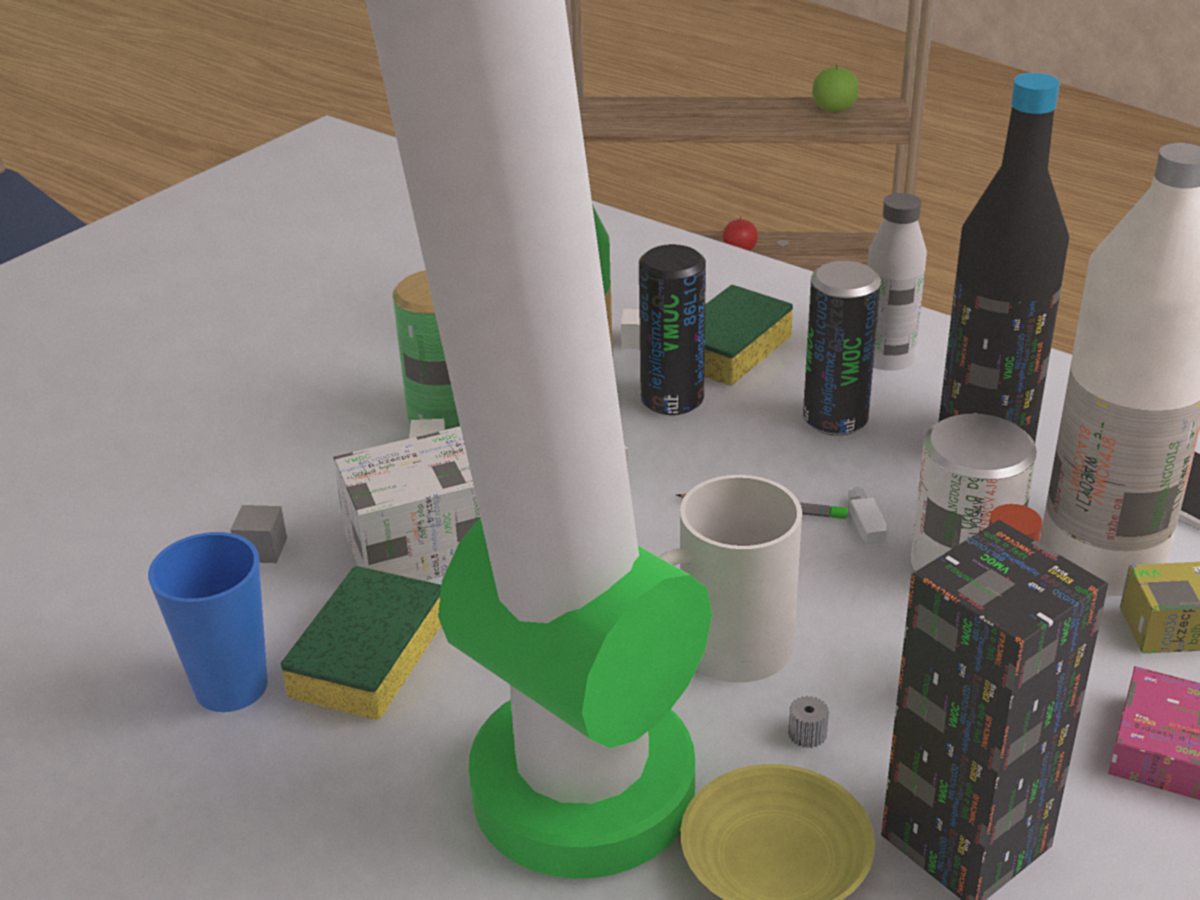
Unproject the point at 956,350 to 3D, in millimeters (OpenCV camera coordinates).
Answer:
(267, -75, 1149)

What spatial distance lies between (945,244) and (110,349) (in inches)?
95.00

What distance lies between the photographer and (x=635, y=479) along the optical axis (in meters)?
1.19

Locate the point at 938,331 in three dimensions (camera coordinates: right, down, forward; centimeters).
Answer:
(29.9, -10.5, 135.7)

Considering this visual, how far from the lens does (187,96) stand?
4.25m

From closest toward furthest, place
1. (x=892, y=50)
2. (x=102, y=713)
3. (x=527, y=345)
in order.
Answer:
(x=527, y=345) < (x=102, y=713) < (x=892, y=50)

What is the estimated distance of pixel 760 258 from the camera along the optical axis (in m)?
1.48

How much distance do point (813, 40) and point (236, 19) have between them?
1776 millimetres

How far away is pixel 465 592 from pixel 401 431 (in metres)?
0.44

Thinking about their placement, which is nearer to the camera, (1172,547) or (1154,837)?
(1154,837)

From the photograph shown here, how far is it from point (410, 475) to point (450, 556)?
6.5 centimetres

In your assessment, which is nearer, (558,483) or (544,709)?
(558,483)

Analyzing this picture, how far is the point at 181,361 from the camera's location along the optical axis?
4.433ft

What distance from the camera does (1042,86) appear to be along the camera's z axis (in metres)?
1.03

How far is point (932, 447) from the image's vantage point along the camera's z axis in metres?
1.03

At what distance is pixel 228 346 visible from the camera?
4.494ft

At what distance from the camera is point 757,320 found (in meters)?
1.31
